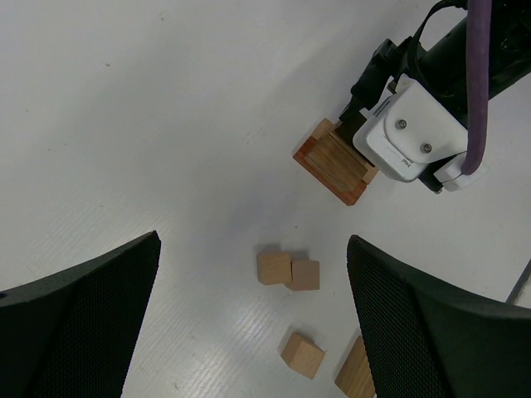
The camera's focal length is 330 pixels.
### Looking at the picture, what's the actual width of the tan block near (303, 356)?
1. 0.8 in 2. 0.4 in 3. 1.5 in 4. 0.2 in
3.

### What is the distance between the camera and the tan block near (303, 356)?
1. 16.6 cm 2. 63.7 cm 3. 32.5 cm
3.

